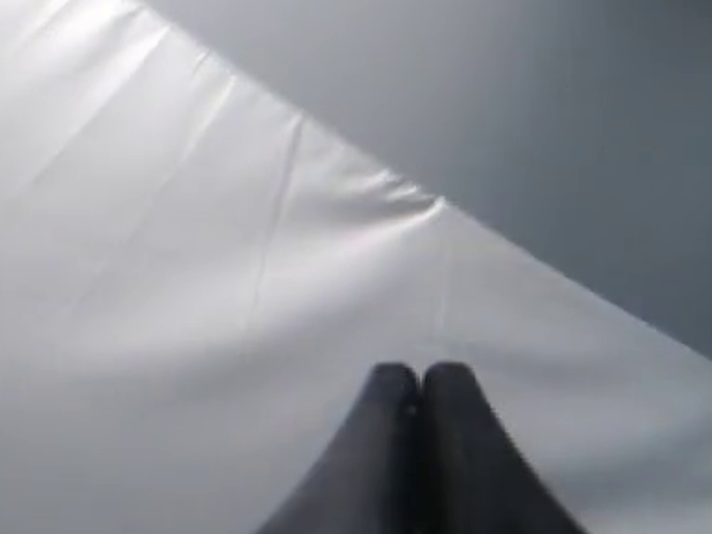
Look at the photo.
- the surface at [187, 74]–the surface at [570, 372] distance: 51.0 cm
- the surface at [61, 457] depth estimate: 80.5 cm
- the surface at [121, 514] z distance from camera: 79.9 cm
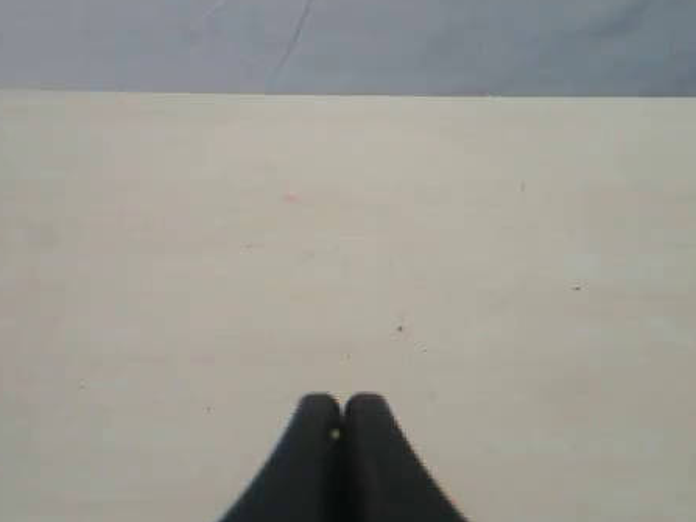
- the surface at [114, 413]–the surface at [69, 94] distance: 39.4 cm
- the surface at [343, 267] depth estimate: 46.0 cm
- the surface at [324, 452] z distance from camera: 9.6 cm
